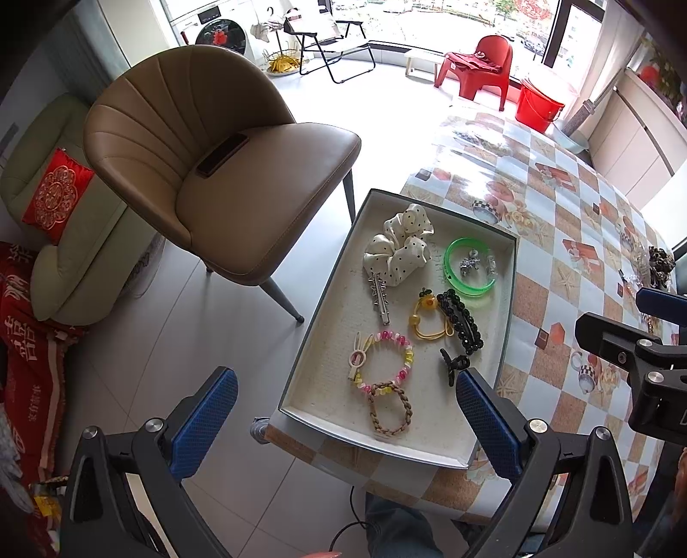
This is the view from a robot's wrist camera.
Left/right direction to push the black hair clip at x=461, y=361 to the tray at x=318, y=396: left.
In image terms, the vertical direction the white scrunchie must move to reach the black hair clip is down.
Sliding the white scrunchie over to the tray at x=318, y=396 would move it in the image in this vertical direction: down.
